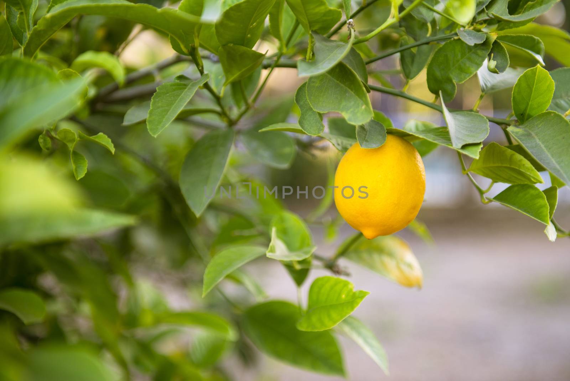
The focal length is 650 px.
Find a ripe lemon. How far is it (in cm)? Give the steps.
Position in the image: (380, 187)
Opposite edges: (355, 228), (407, 141)
Span in the image = √((407 - 355)² + (228 - 141)²) = 101 px
Real span ≈ 6.5 cm
Depth = focal length × real span / span in the image = 650 × 6.5 / 101 = 41.8 cm
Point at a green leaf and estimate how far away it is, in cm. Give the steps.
Position in the image: (291, 339)
Opposite edges: (245, 311), (343, 370)
Span in the image = √((343 - 245)² + (370 - 311)²) = 114 px
Real span ≈ 9.6 cm
Depth = focal length × real span / span in the image = 650 × 9.6 / 114 = 54.7 cm
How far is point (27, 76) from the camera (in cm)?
31.7
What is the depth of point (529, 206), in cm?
40.4
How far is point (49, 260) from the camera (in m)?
0.59
